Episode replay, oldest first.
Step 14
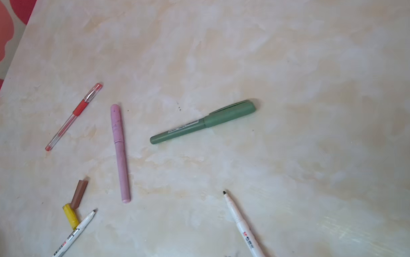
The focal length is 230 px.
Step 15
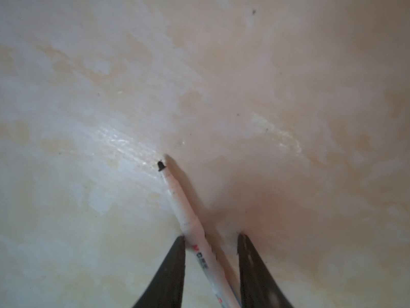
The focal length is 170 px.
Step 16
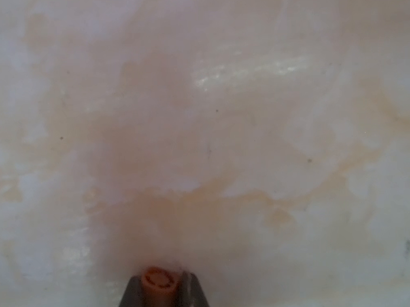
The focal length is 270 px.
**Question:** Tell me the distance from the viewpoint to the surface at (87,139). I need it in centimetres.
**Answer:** 8.3 cm

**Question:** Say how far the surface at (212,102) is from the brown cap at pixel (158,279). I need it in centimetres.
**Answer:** 5.7 cm

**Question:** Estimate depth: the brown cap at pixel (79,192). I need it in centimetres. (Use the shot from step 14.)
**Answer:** 31.7 cm

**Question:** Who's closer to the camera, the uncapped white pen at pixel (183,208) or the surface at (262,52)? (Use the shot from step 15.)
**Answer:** The surface at (262,52)

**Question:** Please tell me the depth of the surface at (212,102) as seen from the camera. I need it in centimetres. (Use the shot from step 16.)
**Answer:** 8.6 cm

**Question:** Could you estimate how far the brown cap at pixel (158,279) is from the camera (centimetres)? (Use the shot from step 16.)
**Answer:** 9.2 cm

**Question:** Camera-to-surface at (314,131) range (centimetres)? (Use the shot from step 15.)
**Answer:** 7.4 cm

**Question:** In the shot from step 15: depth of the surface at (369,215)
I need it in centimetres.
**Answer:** 8.5 cm

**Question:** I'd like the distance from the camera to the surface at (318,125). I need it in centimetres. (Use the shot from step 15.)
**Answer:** 7.3 cm

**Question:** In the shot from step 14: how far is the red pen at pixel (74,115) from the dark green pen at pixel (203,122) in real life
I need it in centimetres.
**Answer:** 24.7 cm

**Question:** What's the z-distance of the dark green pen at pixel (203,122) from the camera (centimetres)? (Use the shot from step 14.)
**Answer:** 26.7 cm

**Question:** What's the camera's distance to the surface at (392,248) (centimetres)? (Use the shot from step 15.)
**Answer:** 8.9 cm

